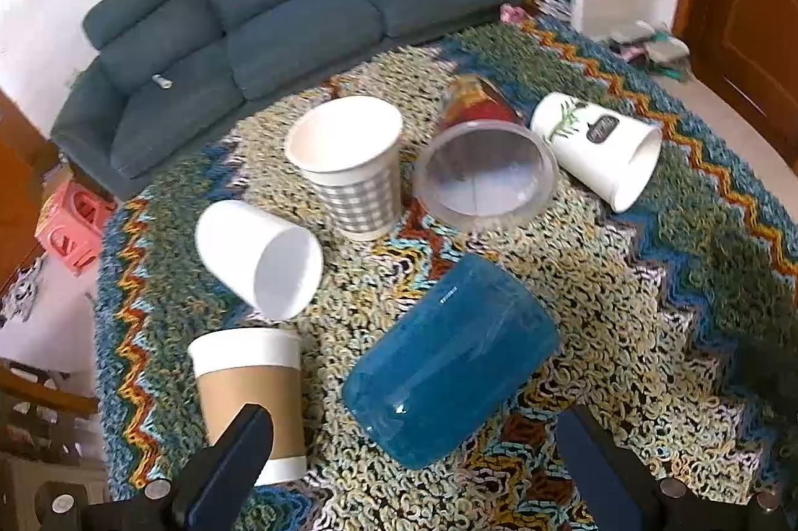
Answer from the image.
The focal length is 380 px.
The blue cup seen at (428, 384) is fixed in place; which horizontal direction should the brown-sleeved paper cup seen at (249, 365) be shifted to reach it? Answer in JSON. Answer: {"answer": "right"}
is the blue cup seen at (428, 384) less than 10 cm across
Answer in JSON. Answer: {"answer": true}
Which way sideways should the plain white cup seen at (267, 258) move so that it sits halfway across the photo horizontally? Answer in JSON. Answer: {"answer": "right"}
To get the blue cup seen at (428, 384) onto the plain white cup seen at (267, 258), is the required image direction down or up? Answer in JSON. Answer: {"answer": "up"}
